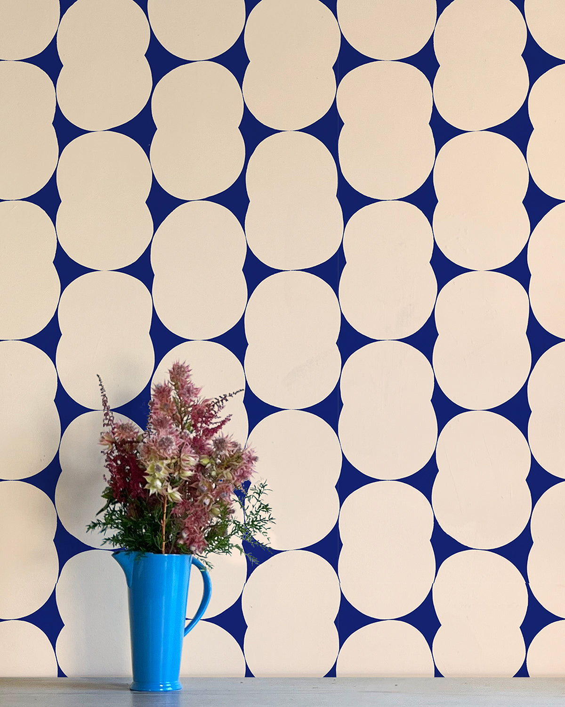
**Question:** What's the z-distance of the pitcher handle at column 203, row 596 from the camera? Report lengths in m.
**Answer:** 1.887 meters.

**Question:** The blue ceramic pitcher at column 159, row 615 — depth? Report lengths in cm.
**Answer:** 182.8 centimeters.

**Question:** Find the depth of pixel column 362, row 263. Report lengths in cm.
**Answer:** 208.5 centimeters.

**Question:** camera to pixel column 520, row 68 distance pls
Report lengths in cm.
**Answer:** 213.0 centimeters.

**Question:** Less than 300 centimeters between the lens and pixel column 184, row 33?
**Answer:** Yes.

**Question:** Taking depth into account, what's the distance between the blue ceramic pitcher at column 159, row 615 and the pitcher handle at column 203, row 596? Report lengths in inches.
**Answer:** 3.7 inches.

